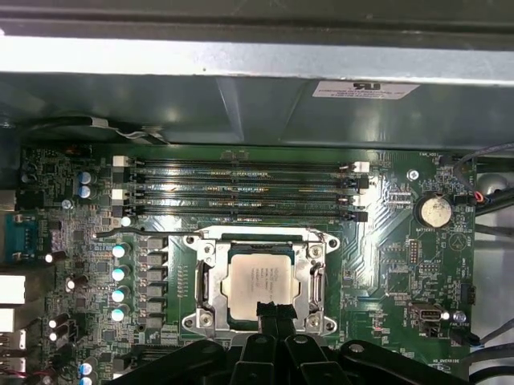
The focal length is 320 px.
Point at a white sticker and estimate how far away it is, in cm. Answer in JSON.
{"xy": [352, 90], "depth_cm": 10.0}
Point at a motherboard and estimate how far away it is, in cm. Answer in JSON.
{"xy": [131, 226], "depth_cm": 21.2}
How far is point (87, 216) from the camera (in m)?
0.212
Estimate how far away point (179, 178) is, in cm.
21.0
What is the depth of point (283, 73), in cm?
6.1
